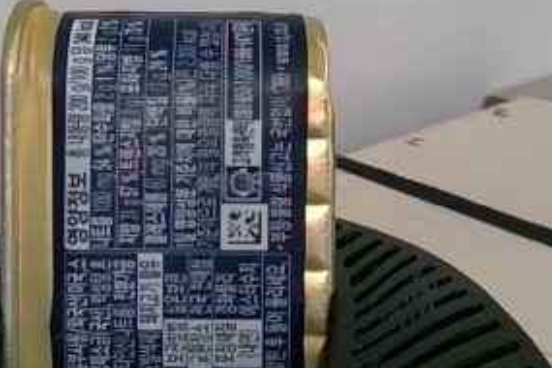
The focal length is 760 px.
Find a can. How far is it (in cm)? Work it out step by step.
Location: (169, 138)
Endpoints: (2, 291), (332, 291)
Span in the image = 332 − 2 = 330 px
True span ≈ 4.5 cm
Depth = focal length × true span / span in the image = 760 × 4.5 / 330 = 10.4 cm
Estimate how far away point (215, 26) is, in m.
0.106
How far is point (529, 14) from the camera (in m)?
0.832
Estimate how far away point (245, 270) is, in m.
0.103
